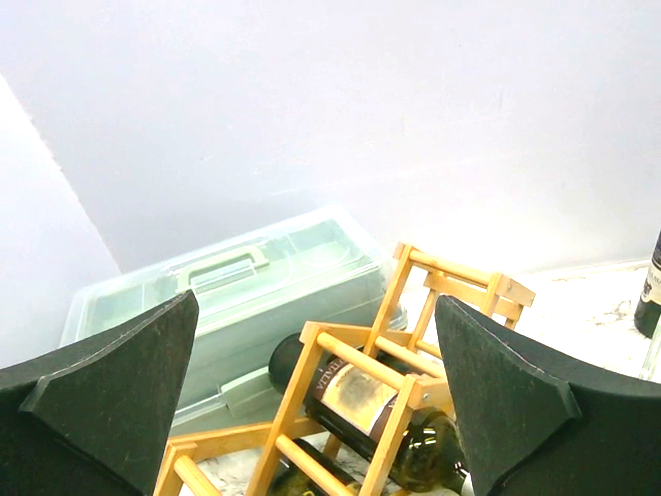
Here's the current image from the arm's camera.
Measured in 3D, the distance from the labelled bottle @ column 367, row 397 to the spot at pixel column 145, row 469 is eleven inches.
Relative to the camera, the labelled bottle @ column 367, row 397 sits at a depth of fourteen inches.
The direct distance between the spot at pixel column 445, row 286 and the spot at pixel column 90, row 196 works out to twenty-two inches.
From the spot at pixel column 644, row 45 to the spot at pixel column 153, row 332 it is twenty-eight inches.
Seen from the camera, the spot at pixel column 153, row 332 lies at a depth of four inches.
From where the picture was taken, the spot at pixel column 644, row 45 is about twenty-one inches away.
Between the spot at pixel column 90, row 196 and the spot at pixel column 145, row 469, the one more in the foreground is the spot at pixel column 145, row 469.
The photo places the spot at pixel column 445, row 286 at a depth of twenty inches.
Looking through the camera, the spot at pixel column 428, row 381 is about thirteen inches away.
